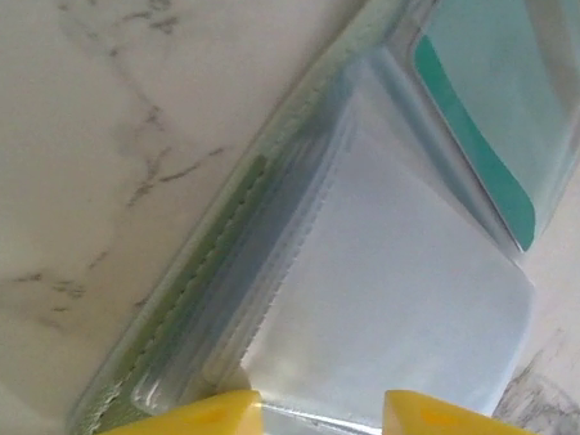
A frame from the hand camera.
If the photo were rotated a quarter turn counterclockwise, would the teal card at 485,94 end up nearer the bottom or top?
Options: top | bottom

top

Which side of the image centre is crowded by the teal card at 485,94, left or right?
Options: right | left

right

